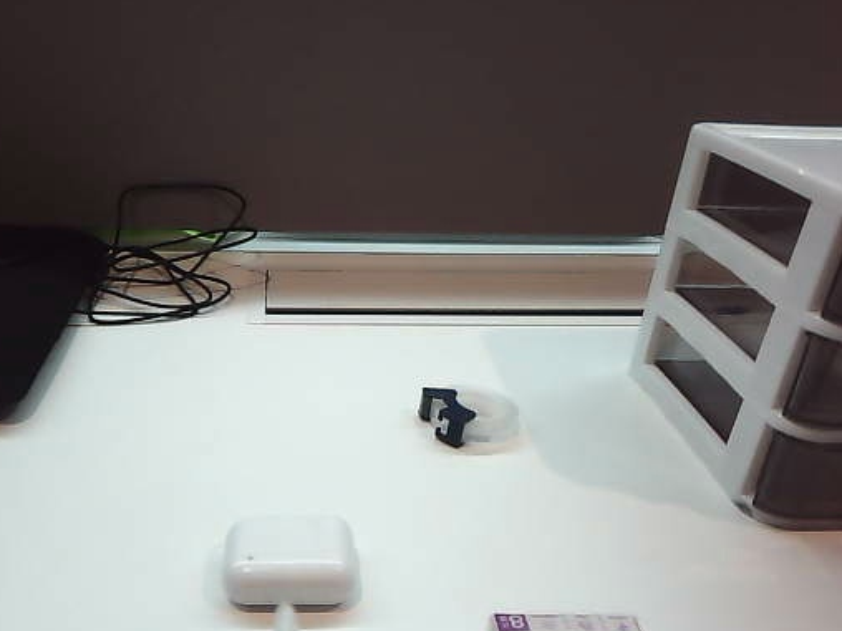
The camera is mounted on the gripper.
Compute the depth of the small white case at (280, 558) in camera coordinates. I'd estimate 308 mm.
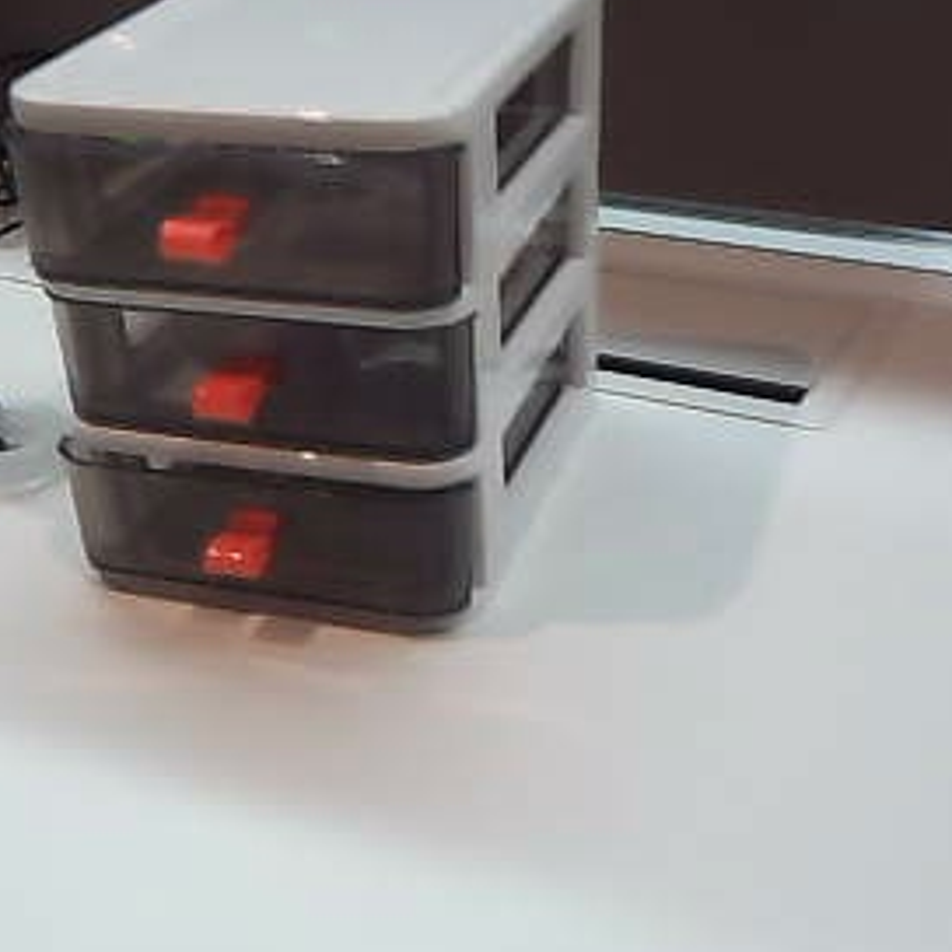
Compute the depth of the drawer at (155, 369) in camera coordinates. I'd estimate 463 mm.
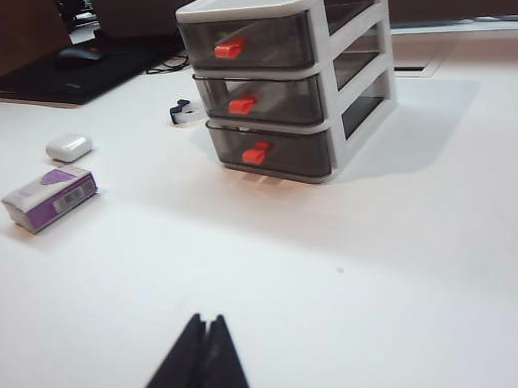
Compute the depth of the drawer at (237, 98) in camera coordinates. I'd estimate 415 mm.
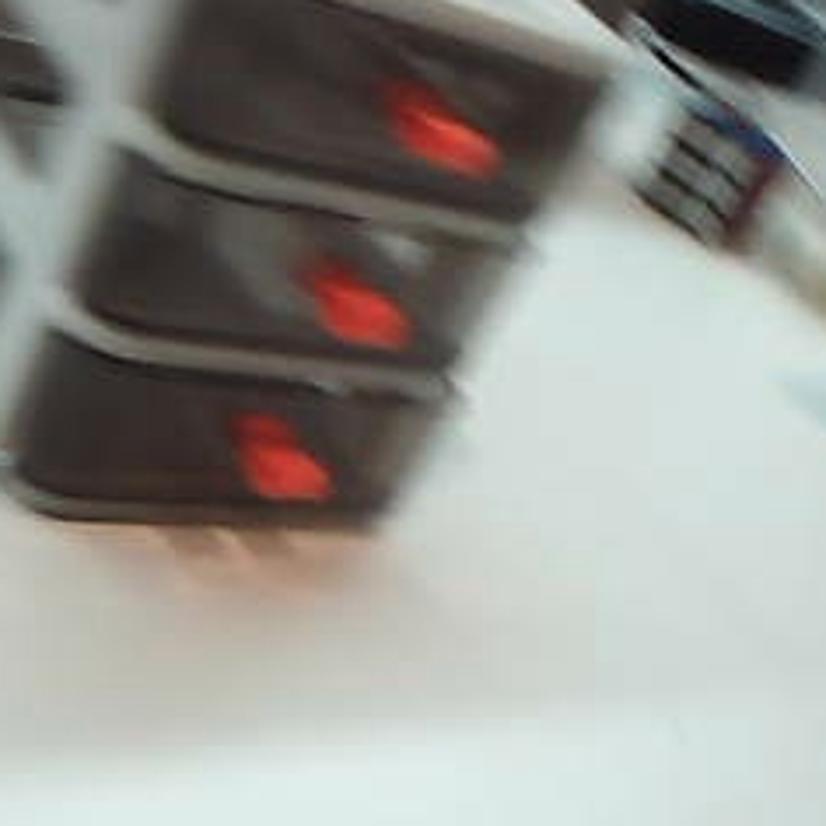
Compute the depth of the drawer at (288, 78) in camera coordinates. I'd estimate 367 mm.
